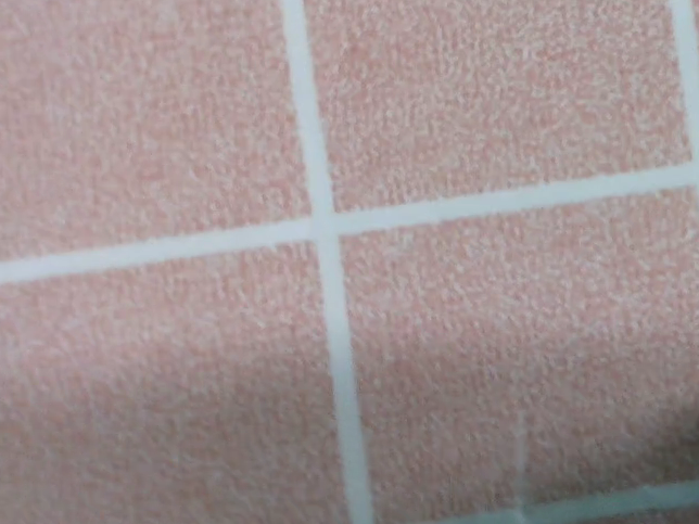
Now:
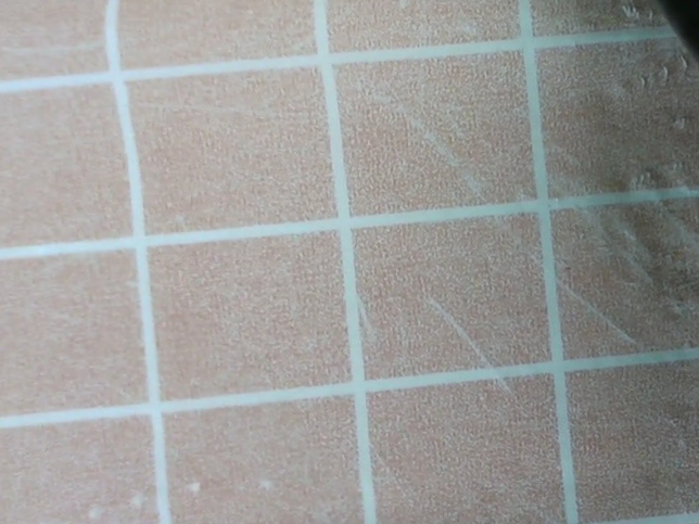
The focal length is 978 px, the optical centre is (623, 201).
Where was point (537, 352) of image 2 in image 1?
out of view
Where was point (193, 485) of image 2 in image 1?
out of view
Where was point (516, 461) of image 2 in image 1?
out of view
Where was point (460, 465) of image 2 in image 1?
out of view
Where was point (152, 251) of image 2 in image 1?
out of view
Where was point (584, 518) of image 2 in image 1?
out of view
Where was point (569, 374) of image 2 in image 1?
out of view
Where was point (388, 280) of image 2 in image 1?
out of view
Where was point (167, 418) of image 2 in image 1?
out of view
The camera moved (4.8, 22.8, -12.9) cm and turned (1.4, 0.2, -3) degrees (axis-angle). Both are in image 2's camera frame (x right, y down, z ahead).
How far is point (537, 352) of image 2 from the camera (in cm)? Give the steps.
Same point in image 1: out of view, so can't triangulate
Depth by eye ~ 24.0 cm
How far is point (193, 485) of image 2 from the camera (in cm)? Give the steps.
Same point in image 1: out of view, so can't triangulate
Depth by eye ~ 23.7 cm
